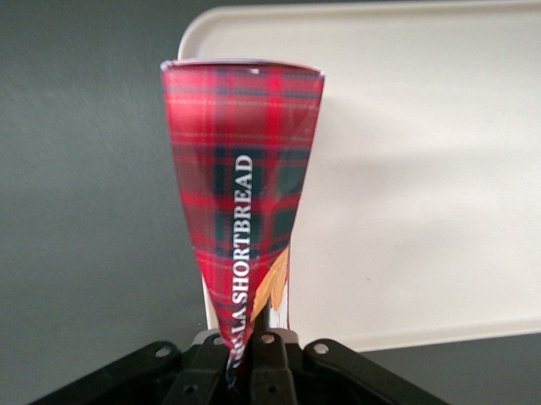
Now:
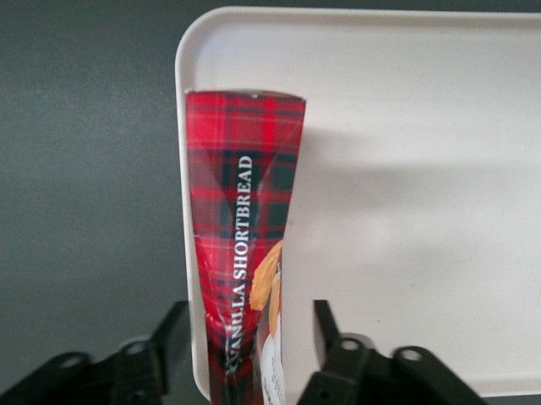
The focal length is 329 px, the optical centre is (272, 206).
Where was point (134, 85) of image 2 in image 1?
[143, 82]
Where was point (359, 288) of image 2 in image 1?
[349, 254]
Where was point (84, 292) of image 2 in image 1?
[107, 268]
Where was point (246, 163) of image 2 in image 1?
moved
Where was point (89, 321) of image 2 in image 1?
[112, 293]
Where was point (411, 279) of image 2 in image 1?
[395, 244]
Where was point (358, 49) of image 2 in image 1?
[338, 41]
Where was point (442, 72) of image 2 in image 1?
[413, 58]
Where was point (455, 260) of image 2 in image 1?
[433, 225]
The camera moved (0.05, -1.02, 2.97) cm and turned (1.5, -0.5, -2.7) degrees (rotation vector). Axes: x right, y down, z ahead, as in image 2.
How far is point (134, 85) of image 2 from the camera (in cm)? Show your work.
Match in image 1: (143, 82)
Lens distortion: small
Without the rotation = (143, 82) rotated by (-1.5, 0.5, 2.7) degrees = (153, 86)
Shift in x = 153 - 134 = 19 px
Pixels from centre = 153 - 272 = -119 px
Depth = (focal length * move right - pixels from centre * move ahead) / shift = (329 * 0.05 - (-119) * 2.97) / 19 = (16.45 - (-353.43)) / 19 = 369.88 / 19 = 19.5 cm
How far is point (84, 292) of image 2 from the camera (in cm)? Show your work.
Match in image 1: (107, 268)
Lens distortion: small
Without the rotation = (107, 268) rotated by (-1.5, 0.5, 2.7) degrees = (107, 269)
Shift in x = 107 - 84 = 23 px
Pixels from centre = 107 - 272 = -165 px
Depth = (focal length * move right - pixels from centre * move ahead) / shift = (329 * 0.05 - (-165) * 2.97) / 23 = (16.45 - (-490.05)) / 23 = 506.5 / 23 = 22.0 cm
